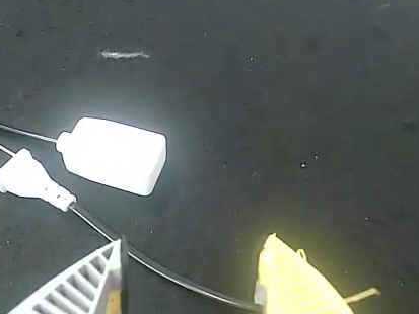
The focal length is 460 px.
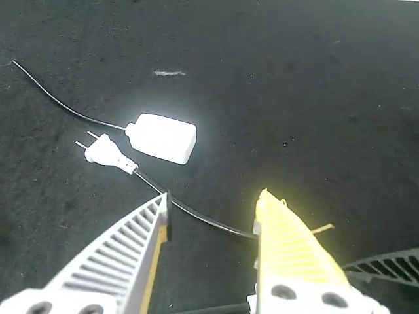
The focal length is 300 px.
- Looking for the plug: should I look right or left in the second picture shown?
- left
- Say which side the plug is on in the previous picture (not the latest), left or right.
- left
